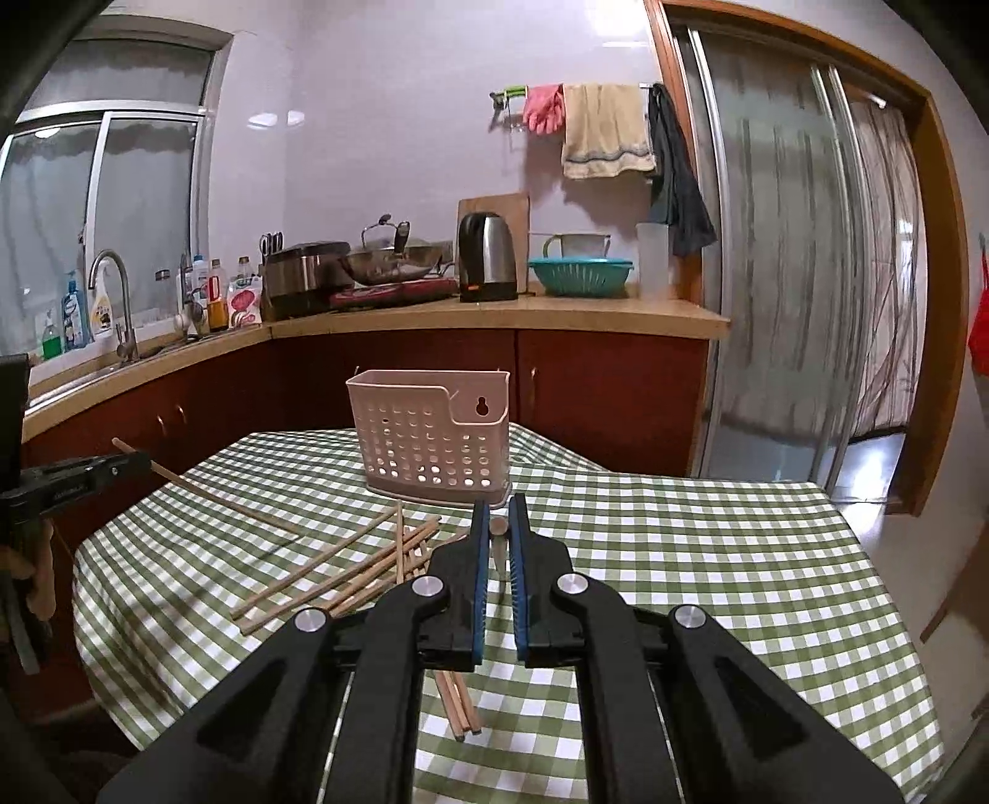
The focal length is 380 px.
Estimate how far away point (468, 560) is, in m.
0.086
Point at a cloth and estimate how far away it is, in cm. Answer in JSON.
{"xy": [606, 140], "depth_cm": 89.7}
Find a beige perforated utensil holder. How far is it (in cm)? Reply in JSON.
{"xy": [431, 431], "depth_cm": 40.4}
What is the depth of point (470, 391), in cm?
44.1
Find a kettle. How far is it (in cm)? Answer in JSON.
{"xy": [486, 255], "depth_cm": 84.7}
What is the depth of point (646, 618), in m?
0.067
